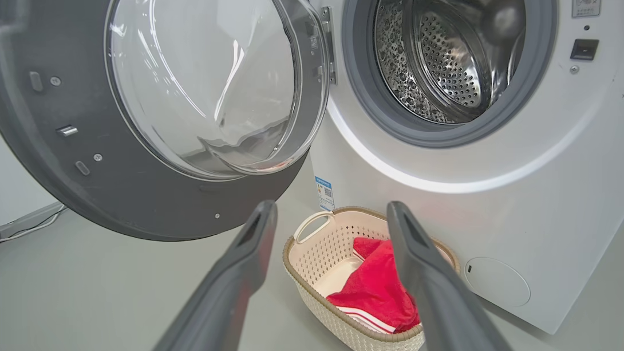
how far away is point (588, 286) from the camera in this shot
The depth is 48.7 cm.

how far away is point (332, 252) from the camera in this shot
The depth is 61.6 cm.

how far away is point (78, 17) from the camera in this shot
The depth is 25.0 cm.

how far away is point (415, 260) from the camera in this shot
The depth is 8.3 cm.

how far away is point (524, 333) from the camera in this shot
The depth is 43.7 cm.

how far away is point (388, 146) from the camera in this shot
The depth is 53.5 cm.

